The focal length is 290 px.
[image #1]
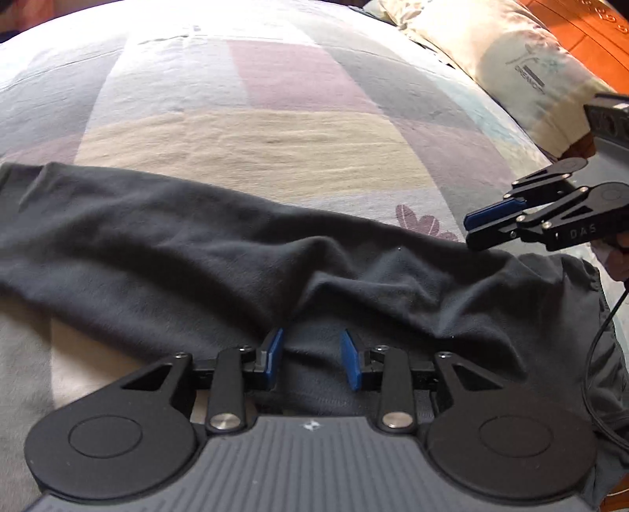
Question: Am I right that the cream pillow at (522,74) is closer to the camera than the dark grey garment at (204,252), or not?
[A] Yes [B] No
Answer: B

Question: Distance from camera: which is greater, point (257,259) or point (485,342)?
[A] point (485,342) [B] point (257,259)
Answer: A

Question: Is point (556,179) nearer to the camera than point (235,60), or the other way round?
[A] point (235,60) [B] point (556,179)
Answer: B

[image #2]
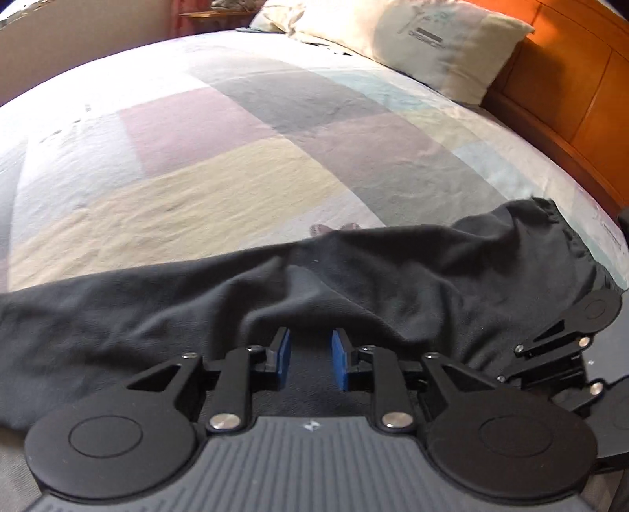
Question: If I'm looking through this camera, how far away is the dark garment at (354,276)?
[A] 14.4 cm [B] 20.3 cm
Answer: B

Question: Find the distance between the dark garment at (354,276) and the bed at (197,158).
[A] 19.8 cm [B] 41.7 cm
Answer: A

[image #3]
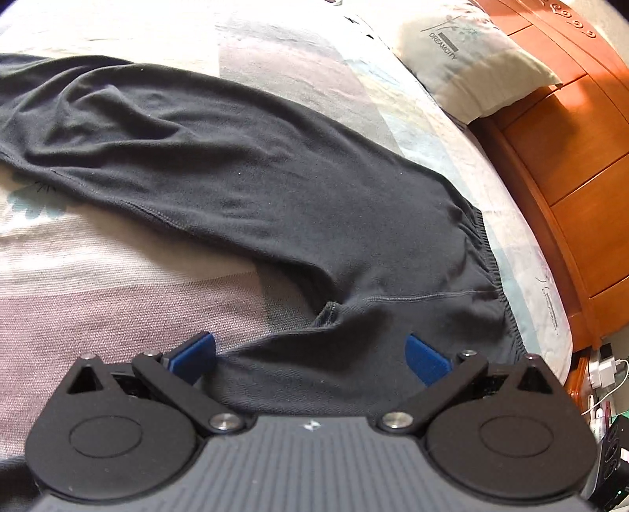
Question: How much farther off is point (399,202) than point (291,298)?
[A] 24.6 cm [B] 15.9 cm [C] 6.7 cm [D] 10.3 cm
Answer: D

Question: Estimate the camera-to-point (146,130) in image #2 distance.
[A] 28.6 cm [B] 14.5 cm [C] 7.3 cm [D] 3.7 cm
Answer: A

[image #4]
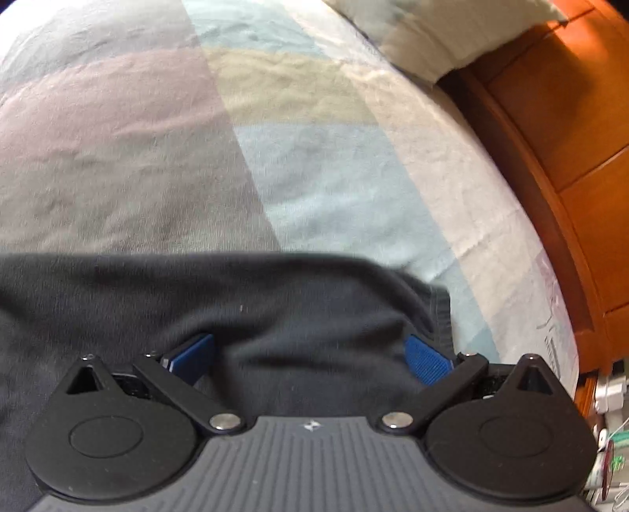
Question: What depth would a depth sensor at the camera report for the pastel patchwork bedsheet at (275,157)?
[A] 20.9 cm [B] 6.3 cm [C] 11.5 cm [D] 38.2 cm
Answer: A

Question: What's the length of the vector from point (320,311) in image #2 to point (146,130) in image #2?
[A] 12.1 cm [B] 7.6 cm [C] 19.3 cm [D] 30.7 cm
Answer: D

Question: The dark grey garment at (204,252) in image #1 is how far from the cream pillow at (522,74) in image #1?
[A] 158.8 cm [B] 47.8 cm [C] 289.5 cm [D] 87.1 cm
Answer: D

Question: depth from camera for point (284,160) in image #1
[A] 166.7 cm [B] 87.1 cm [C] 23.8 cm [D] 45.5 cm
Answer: C

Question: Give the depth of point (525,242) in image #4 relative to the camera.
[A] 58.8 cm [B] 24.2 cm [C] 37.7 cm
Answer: C

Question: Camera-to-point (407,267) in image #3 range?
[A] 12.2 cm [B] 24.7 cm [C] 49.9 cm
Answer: B

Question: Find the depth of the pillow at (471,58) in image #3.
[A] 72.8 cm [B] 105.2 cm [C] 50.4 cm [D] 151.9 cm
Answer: C

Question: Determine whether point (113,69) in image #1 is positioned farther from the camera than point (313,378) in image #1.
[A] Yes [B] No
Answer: A

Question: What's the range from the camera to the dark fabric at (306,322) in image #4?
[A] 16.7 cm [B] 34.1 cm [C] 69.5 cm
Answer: A

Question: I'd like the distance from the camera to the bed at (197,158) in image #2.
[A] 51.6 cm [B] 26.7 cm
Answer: B

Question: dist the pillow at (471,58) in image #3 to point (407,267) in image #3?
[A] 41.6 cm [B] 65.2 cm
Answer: B

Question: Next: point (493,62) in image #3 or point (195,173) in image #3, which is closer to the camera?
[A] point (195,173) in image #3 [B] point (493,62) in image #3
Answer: A

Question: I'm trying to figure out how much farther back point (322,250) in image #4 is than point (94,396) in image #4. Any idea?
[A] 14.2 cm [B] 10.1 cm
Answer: A

